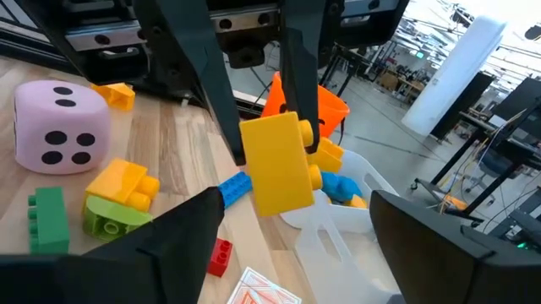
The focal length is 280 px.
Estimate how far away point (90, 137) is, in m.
0.296
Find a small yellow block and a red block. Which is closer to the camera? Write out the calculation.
Small yellow block: at (276, 136), depth ~ 9.0 cm
Red block: at (222, 246), depth ~ 29.0 cm
Depths: 9.0 < 29.0
Closer to the camera: small yellow block
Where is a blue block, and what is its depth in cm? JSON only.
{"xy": [235, 187], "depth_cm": 40.6}
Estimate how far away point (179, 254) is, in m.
0.071
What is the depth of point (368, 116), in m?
4.917
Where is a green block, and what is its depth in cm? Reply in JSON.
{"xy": [47, 219], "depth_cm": 22.5}
